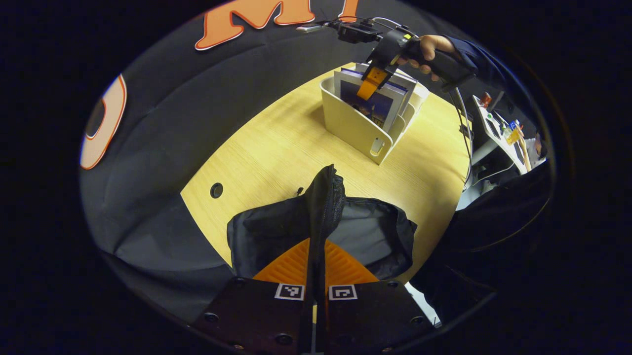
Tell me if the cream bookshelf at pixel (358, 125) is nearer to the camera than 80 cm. Yes
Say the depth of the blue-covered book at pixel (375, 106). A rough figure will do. Maybe 29 cm.
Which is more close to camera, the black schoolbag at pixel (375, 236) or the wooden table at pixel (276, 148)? The black schoolbag is the nearer one.
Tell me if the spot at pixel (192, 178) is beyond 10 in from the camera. Yes
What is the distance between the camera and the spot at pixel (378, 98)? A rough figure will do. Estimated at 27 cm.
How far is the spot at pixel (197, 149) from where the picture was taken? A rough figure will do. Approximately 41 cm.
